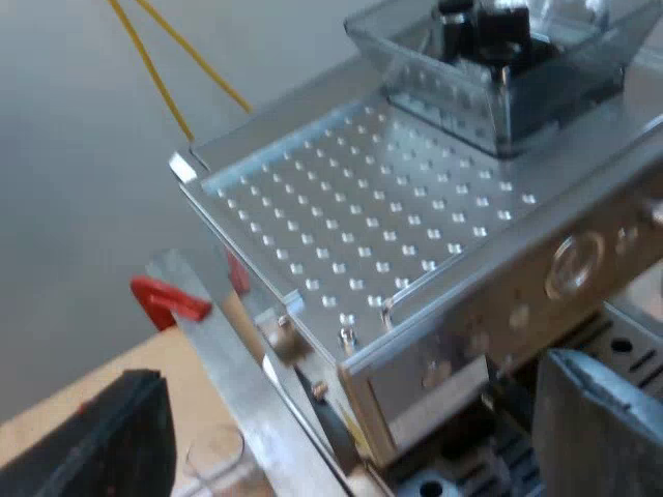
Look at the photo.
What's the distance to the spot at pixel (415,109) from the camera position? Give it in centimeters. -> The spot at pixel (415,109) appears at a camera distance of 42.1 cm.
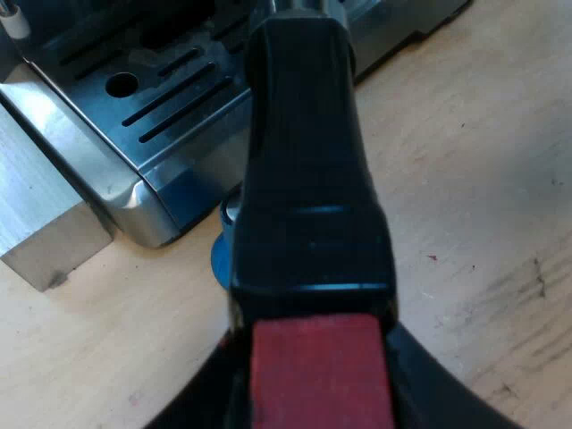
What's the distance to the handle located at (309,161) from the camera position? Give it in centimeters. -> The handle located at (309,161) appears at a camera distance of 9.6 cm.
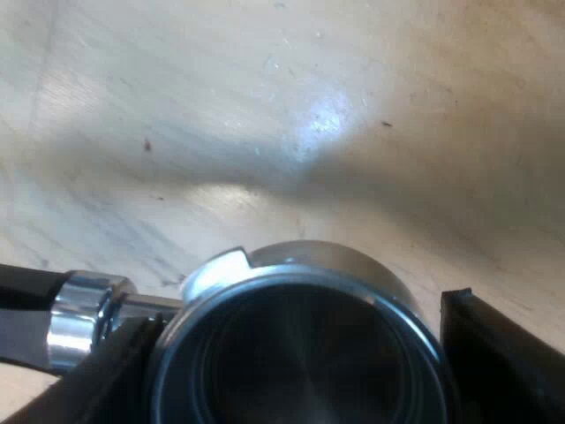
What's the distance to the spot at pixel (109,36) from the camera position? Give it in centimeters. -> The spot at pixel (109,36) appears at a camera distance of 22.5 cm.
